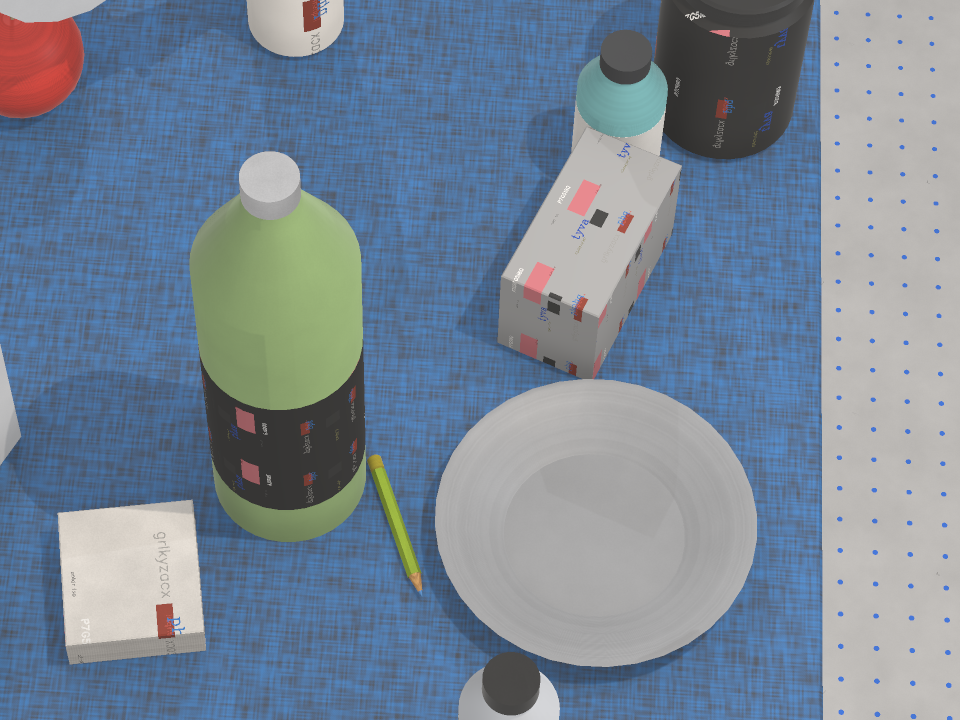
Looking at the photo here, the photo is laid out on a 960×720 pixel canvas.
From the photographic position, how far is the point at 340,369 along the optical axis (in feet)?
5.195

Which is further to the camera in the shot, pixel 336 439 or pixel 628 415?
pixel 628 415

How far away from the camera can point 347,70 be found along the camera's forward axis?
189.1 cm

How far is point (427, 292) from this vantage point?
1810mm

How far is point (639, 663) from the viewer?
5.549 feet

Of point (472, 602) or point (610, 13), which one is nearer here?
point (472, 602)

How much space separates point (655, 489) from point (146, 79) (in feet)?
1.385

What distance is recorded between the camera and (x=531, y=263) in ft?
5.683

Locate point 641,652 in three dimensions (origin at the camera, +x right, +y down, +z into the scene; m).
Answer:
(0.089, 0.162, 1.672)

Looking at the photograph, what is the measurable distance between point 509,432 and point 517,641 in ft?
0.445

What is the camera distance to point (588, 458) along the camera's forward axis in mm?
1751

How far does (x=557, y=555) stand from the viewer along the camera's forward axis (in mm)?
1720

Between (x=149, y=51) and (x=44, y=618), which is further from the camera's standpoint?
(x=149, y=51)

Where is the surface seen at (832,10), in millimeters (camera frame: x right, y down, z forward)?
(333, -330, 2847)

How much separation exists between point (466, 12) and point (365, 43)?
6.8cm

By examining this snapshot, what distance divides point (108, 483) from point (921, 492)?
103.8 centimetres

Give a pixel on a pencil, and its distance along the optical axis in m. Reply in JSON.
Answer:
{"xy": [395, 521], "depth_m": 1.724}

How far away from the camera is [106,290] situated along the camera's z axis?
1806 mm
